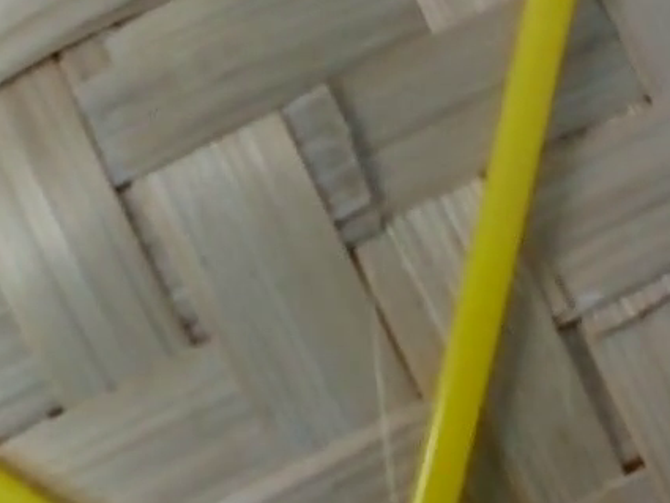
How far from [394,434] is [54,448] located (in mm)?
28

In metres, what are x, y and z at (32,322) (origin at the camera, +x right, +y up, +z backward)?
(-0.025, -0.006, -0.117)

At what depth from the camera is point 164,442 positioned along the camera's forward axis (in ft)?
0.382

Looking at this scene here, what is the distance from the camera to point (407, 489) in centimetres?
11.5

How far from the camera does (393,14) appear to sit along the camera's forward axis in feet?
0.384

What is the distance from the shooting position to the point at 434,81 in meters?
0.117

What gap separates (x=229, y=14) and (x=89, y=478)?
39mm

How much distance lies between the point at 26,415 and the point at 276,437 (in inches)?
0.82

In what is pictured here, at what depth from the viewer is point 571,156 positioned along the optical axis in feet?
0.389

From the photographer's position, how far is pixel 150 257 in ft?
0.383

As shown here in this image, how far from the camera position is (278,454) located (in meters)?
0.115

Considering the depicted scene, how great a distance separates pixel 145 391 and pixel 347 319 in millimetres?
18

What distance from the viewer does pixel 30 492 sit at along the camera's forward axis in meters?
0.116

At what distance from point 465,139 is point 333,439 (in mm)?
27

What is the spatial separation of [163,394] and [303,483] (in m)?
0.014

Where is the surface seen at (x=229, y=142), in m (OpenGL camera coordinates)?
(-0.009, 0.009, -0.116)

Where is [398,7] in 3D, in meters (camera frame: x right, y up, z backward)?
(0.005, 0.020, -0.117)

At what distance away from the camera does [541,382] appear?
4.61 inches
